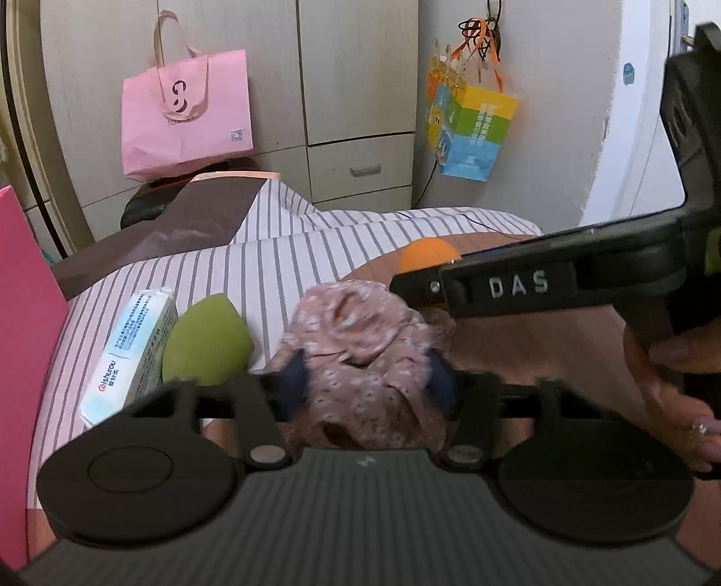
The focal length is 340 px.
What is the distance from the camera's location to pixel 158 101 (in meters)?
0.58

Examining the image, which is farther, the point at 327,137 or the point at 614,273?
the point at 327,137

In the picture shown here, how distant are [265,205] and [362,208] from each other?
75.1cm

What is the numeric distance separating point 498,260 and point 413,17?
976mm

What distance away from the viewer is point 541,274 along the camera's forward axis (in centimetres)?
8.6

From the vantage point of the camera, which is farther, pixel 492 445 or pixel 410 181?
pixel 410 181

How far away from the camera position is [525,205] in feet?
1.97

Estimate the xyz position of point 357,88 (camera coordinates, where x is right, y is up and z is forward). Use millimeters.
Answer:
(-19, 528, 830)

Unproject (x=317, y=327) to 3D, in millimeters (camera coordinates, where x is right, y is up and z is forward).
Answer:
(-19, -20, 137)

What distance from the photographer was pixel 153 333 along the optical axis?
0.441 feet

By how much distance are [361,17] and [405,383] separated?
36.81 inches

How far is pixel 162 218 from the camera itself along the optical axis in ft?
1.12

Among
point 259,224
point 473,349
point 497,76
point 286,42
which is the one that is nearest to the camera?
point 473,349

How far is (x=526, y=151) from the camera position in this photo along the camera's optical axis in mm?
555

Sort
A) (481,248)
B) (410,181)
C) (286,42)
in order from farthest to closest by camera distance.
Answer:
(410,181) > (286,42) > (481,248)

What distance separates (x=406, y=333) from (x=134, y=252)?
0.31 m

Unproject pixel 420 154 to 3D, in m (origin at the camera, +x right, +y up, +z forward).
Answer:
(0.183, 0.404, 1.037)

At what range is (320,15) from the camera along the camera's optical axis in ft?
2.17

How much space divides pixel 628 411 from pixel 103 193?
1095 mm

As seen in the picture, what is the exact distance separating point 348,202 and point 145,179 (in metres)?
0.62

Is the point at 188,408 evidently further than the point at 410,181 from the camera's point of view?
No

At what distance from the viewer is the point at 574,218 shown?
0.49 metres

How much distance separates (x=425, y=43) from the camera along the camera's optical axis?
2.616ft
